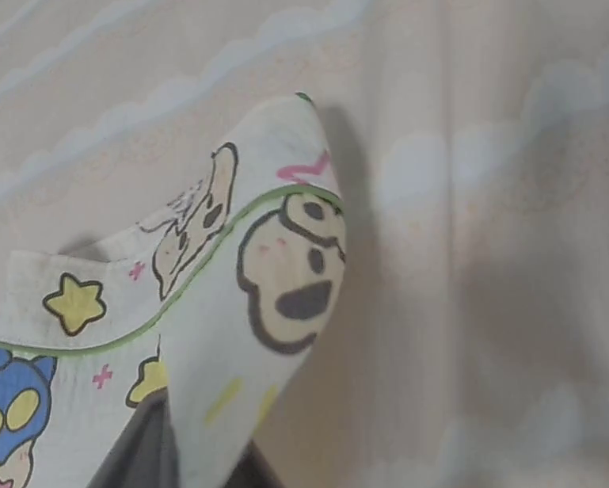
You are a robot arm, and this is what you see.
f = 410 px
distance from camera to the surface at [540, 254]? 11.0 centimetres
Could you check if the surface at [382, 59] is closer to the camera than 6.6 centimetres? nope
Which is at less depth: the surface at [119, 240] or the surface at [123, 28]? the surface at [119, 240]
